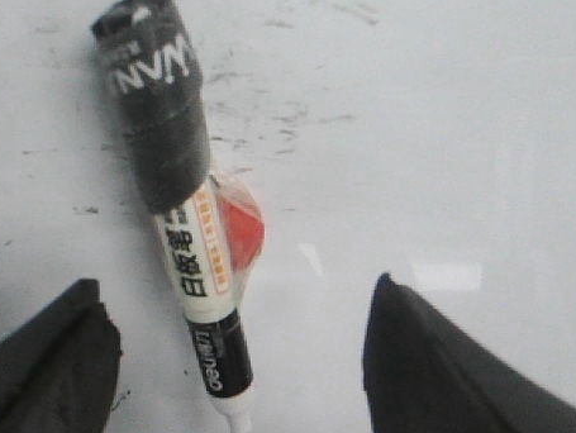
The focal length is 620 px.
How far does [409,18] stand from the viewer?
14.9cm

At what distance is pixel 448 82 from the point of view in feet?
0.53

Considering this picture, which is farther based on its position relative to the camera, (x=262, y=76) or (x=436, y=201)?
(x=436, y=201)

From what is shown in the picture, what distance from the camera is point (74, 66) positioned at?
5.86 inches

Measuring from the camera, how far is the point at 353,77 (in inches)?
6.17

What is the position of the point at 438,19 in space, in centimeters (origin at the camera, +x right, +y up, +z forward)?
(3.6, 4.7, 15.0)

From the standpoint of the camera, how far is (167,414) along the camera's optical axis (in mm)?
230

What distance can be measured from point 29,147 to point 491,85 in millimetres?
121

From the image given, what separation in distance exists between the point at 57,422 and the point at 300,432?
16.4cm

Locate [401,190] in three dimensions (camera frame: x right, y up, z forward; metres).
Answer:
(0.032, 0.007, 0.178)

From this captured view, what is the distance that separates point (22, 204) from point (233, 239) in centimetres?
6.1

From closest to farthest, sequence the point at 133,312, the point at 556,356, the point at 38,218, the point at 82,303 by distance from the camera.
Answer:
the point at 82,303, the point at 38,218, the point at 133,312, the point at 556,356

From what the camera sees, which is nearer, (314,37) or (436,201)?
(314,37)

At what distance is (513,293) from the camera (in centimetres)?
20.3

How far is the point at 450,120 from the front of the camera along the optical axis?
16.6 cm

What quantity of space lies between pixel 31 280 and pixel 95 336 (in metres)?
0.09

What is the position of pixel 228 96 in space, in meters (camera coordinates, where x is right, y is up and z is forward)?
(-0.015, 0.031, 0.157)

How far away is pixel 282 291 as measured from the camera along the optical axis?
0.20 meters

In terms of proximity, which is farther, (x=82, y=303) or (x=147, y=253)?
(x=147, y=253)

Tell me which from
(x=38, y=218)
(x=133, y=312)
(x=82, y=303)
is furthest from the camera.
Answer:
(x=133, y=312)

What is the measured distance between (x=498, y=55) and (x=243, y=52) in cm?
6.3

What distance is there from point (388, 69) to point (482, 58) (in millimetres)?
23

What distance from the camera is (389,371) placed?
112 millimetres
